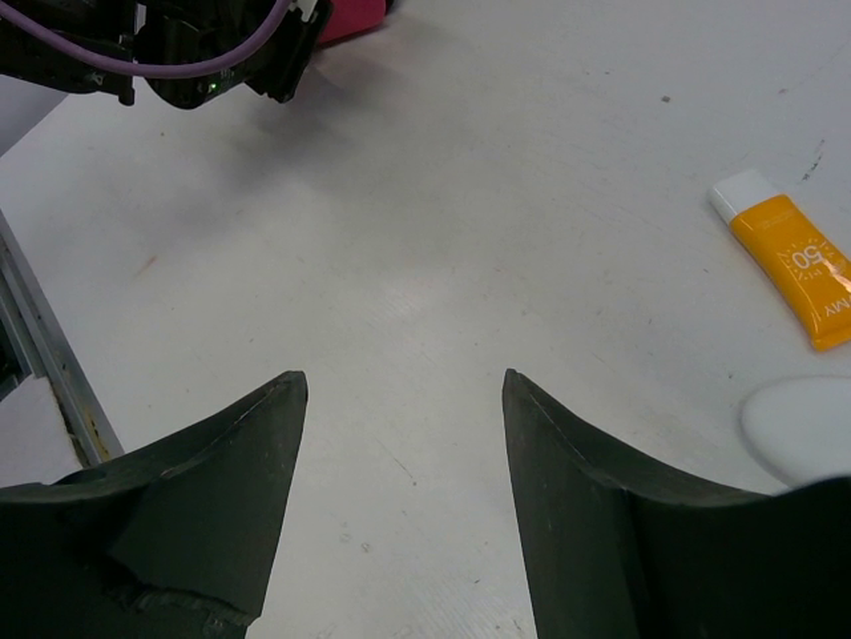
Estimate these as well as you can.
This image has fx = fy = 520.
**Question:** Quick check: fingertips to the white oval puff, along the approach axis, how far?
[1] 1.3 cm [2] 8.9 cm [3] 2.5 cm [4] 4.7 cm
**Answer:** [4] 4.7 cm

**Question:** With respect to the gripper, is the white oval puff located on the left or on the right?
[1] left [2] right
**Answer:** [2] right

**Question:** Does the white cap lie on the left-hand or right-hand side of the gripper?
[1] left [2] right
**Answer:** [2] right

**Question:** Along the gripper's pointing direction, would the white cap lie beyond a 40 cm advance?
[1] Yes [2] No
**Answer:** [2] No

